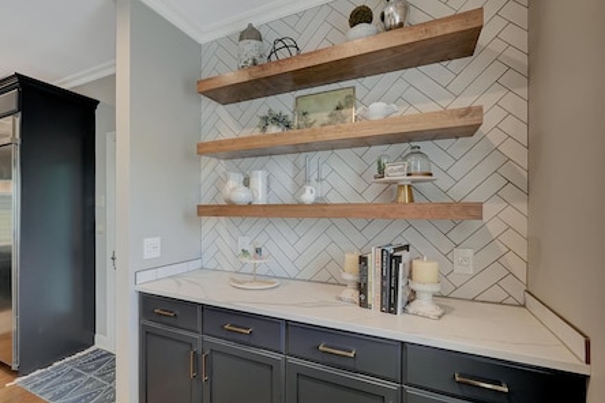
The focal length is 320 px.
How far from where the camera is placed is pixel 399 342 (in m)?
1.28

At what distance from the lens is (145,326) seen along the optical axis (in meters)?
1.76

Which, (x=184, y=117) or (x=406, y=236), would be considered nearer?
(x=406, y=236)

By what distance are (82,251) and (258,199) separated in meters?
2.00

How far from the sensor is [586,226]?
3.73 ft

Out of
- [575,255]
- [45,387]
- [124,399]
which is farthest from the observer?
[45,387]

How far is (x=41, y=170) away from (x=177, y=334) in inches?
78.7

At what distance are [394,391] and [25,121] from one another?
10.3 ft

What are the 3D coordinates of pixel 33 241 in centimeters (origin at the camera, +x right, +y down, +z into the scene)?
(-228, 34, 230)

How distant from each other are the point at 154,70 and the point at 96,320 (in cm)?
252

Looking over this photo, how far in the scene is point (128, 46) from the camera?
5.98 ft

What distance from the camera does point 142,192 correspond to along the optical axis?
187 centimetres

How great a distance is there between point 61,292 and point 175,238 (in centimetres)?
144

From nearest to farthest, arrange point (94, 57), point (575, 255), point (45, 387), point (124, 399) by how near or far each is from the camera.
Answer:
point (575, 255), point (124, 399), point (45, 387), point (94, 57)

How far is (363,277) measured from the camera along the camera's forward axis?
5.17 ft

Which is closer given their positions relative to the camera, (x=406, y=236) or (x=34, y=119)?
(x=406, y=236)

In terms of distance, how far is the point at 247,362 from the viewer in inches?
59.1

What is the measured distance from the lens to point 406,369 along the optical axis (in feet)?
4.14

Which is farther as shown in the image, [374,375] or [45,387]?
[45,387]

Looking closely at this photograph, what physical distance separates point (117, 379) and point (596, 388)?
2.21 m

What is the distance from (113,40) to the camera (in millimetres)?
2445

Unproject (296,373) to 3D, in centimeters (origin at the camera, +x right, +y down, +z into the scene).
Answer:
(-4, 79, 141)

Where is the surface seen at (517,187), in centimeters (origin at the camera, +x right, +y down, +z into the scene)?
(101, -6, 174)
